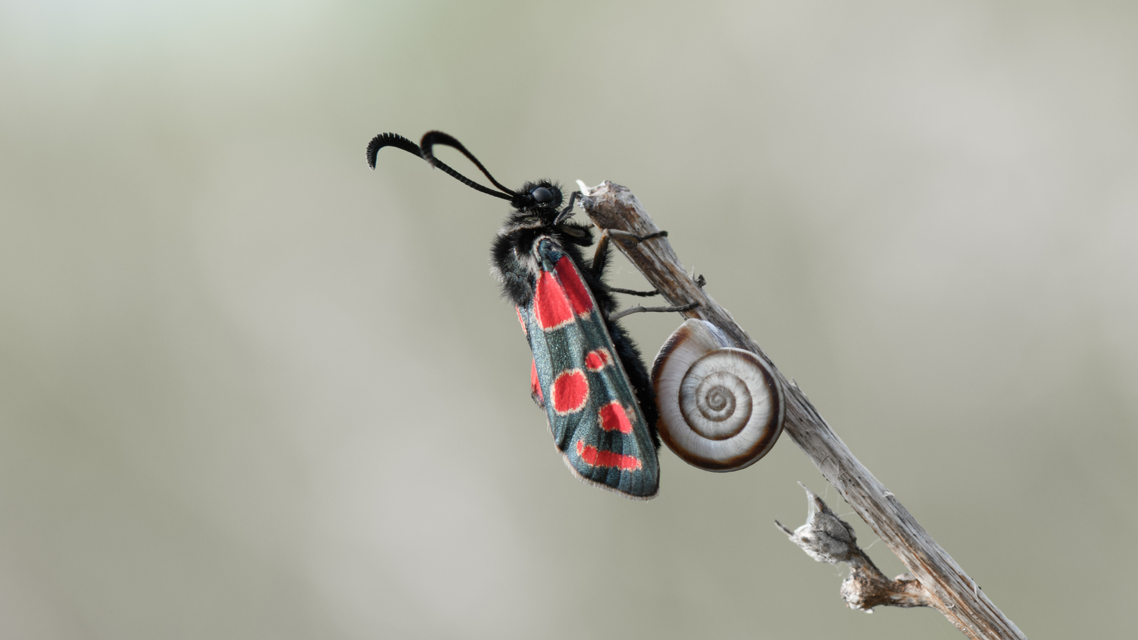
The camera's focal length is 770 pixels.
<question>Determine the distance from the snail shell at (715,400) to the burnet moth at (569,329).</question>
<answer>about 1.3 centimetres</answer>
<question>How far are the spot at (613,218) and the spot at (754,379) from each other?</question>
<answer>about 1.5 centimetres</answer>
<question>How far back from the lens is the burnet moth at (569,329)?</question>
<answer>about 6.0 centimetres</answer>
<question>What's the z-distance of the snail shell from the camera?</question>
<answer>about 5.3 centimetres</answer>
<question>Find the real distance, not the image one, between the spot at (574,445) and the spot at (579,436).</question>
<answer>about 0.1 centimetres</answer>
